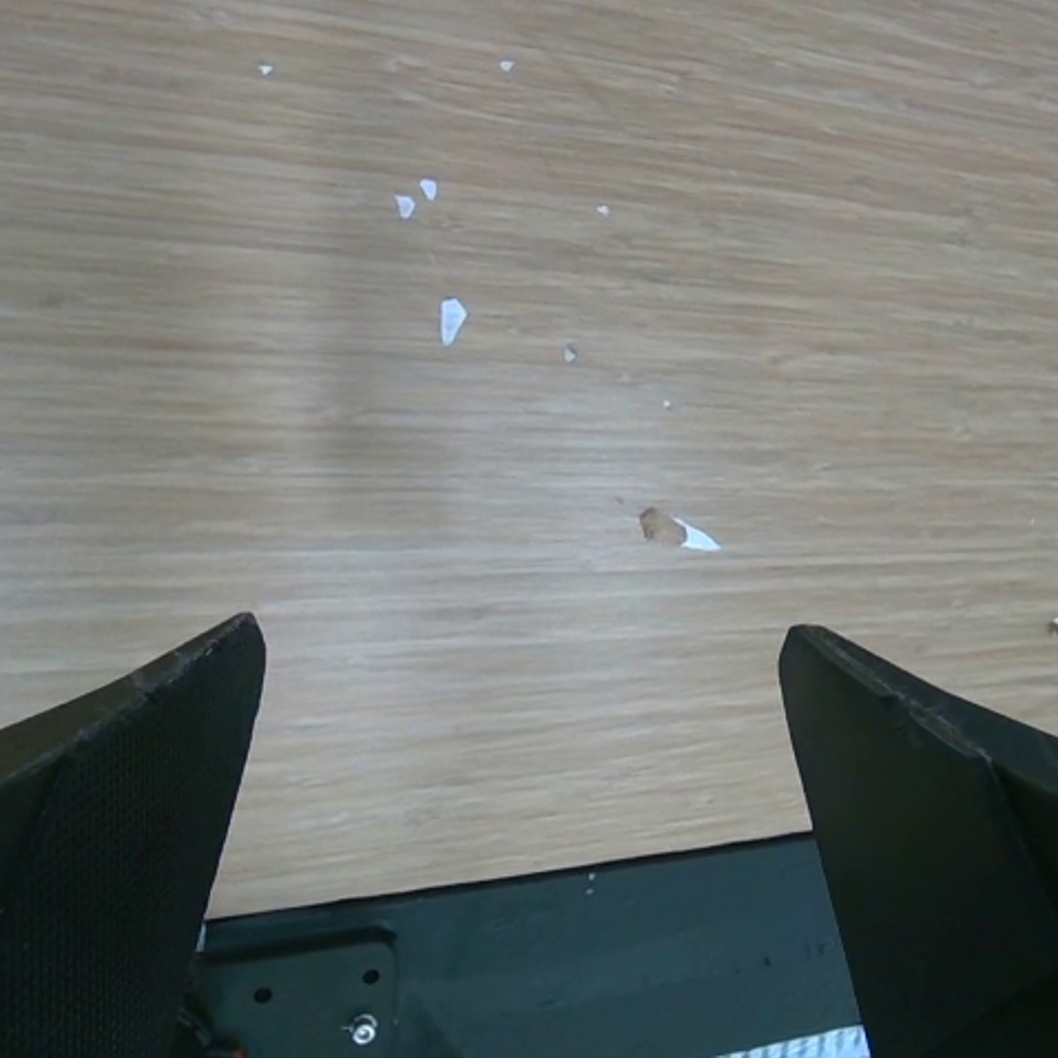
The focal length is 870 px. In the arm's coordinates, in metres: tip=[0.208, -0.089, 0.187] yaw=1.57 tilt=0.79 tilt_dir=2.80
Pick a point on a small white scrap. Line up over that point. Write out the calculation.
Small white scrap: at (450, 315)
Going straight down, the gripper lands at: (376, 517)
Offset right in the picture: about 0.028 m
Offset up in the picture: about 0.072 m
Picture right, in the arm's axes = (cos(yaw), sin(yaw)) = (cos(1.57), sin(1.57)) = (0.001, 1.000)
Picture up, in the arm's axes = (-sin(yaw), cos(yaw)) = (-1.000, 0.001)
Move = offset right * picture right + offset up * picture up = 0.028 * (0.001, 1.000) + 0.072 * (-1.000, 0.001) = (-0.072, 0.028) m
Target = tip + move = (0.208, -0.089) + (-0.072, 0.028) = (0.136, -0.061) m
Distance to move = sqrt((-0.072)^2 + 0.028^2) = 0.077 m
Lined up to begin with (within 0.02 m)? 0.077 >= 0.02, so no
